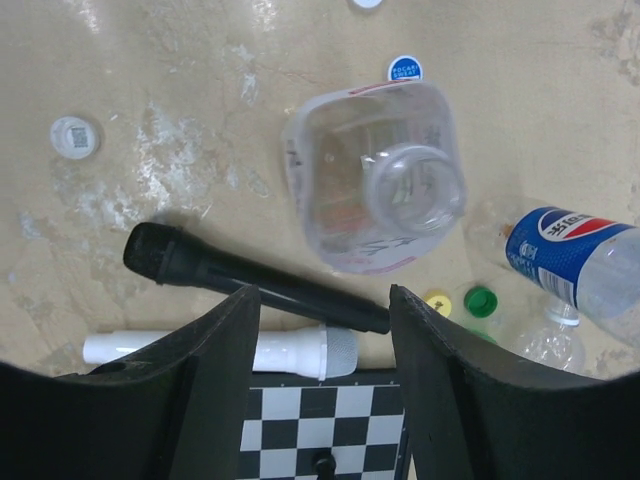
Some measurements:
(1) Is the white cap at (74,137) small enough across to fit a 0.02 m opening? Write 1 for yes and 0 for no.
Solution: 0
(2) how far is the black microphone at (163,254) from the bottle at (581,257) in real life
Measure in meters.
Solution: approximately 0.284 m
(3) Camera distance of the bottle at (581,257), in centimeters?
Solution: approximately 24.1 cm
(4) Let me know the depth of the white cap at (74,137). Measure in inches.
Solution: approximately 11.9 in
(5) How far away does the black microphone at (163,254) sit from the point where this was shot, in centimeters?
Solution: approximately 29.2 cm
